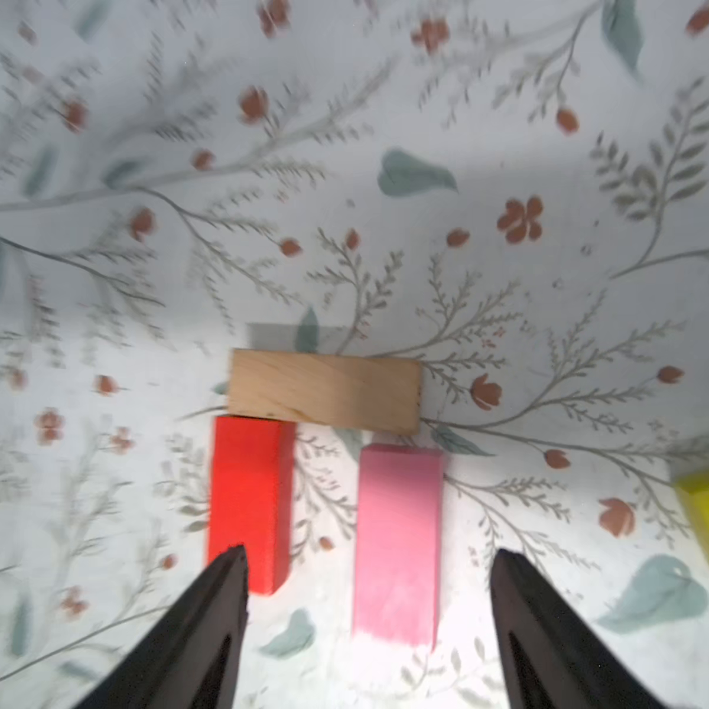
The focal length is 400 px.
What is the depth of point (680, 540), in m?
0.127
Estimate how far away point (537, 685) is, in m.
0.078
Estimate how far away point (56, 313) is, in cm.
20.1
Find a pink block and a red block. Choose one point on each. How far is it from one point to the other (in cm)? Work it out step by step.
Pink block: pixel (400, 474), depth ≈ 13.6 cm
Red block: pixel (251, 466), depth ≈ 15.1 cm
Offset in the image plane ≈ 5.6 cm
Depth offset = 15.1 − 13.6 = 1.5 cm
Distance = √(offset in the image plane² + depth offset²) = √(5.6² + 1.5²) = 5.8 cm
